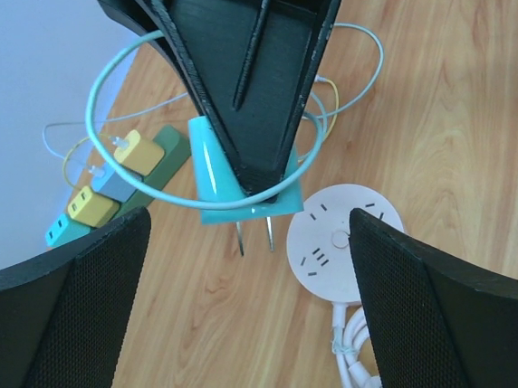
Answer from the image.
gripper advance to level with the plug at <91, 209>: 16.0 centimeters
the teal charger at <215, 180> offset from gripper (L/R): left by 1.2 centimeters
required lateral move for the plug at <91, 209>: left
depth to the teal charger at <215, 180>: 13.2 centimeters
